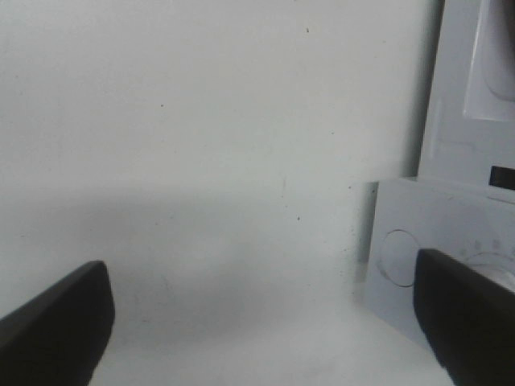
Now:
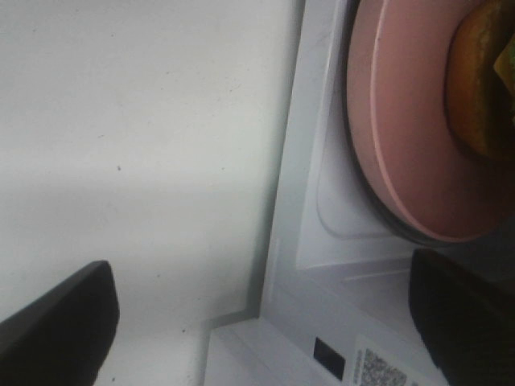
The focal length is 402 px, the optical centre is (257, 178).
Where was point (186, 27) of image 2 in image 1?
out of view
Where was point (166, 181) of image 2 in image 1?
[347, 40]
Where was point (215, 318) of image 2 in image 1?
[376, 176]
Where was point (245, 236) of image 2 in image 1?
[402, 102]
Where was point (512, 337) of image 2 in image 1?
on the gripper
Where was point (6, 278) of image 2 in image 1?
[237, 108]
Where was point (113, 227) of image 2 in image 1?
[307, 76]
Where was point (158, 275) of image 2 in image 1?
[336, 127]
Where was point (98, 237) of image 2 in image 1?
[297, 84]
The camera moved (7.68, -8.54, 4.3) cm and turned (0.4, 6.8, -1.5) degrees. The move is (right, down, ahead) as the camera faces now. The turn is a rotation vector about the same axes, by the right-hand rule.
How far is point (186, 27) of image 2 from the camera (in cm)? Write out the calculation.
In image 1: out of view, so can't triangulate
Depth ≈ 20.7 cm
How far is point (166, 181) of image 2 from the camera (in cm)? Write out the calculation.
In image 1: (347, 40)
Lens distortion: small
Without the rotation = (347, 40) rotated by (-0.4, -6.8, 1.5) degrees = (301, 48)
Parallax in x = 301 - 166 = 135 px
Pixels from centre = 301 - 257 = 44 px
Depth = (focal length × move right - pixels from centre × move ahead) / parallax = (402 × 7.68 - 44 × 4.3) / 135 = (3087.36 - 189.2) / 135 = 2898.16 / 135 = 21.5 cm
